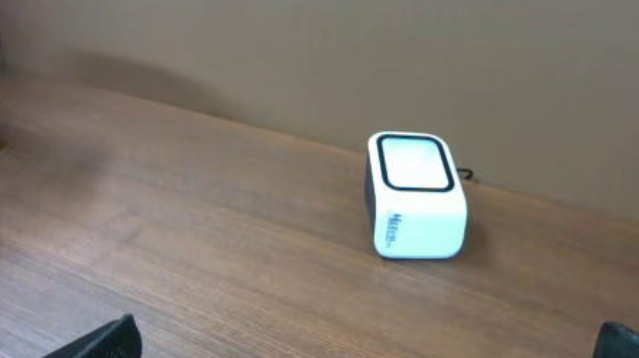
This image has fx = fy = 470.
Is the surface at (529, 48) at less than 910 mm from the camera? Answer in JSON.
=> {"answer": true}
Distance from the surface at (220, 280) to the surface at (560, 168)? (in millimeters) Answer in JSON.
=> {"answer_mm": 427}
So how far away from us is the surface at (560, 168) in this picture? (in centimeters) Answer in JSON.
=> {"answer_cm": 56.2}
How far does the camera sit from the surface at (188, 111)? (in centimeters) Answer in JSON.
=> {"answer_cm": 79.6}
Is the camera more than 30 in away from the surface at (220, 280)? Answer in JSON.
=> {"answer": false}
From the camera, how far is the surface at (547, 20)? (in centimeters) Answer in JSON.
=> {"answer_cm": 50.8}
